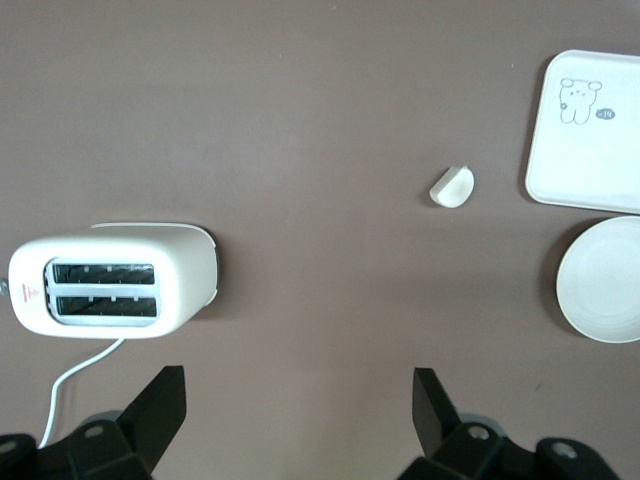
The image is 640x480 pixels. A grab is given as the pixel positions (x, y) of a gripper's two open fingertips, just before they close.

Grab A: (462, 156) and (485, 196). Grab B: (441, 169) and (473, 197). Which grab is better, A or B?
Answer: B

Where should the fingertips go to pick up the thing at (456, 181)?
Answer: [[437, 175], [467, 202]]

